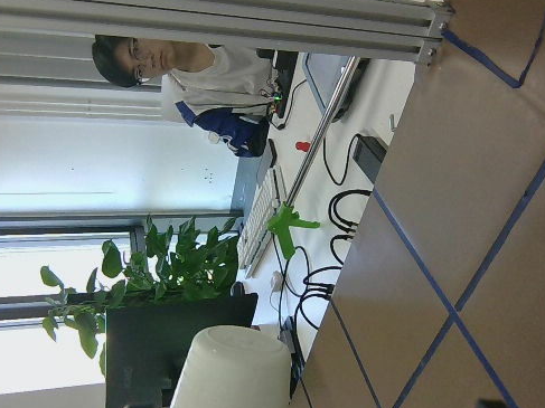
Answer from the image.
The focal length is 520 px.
more distant: the surface at (261, 22) or the surface at (248, 120):
The surface at (248, 120)
camera depth of the surface at (543, 162):
0.47 metres
the surface at (150, 398) distance from lens:
1.26 metres
real distance the surface at (543, 162) to the surface at (420, 402):
0.35 metres
the surface at (423, 322) distance to camera:
0.65 metres
camera depth of the surface at (83, 3):
0.48 metres
the surface at (420, 402) depth from viewpoint:
0.66 metres
